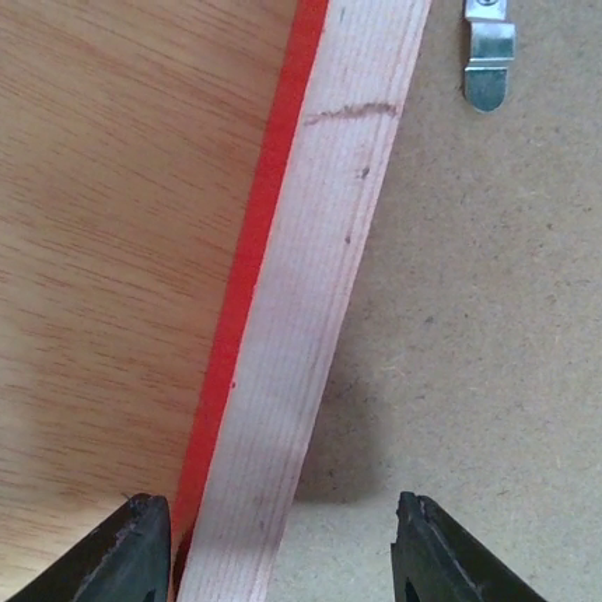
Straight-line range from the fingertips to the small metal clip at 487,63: 94 mm.
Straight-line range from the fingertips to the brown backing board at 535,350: 69 mm.
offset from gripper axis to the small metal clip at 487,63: 39 mm right, then 73 mm up.
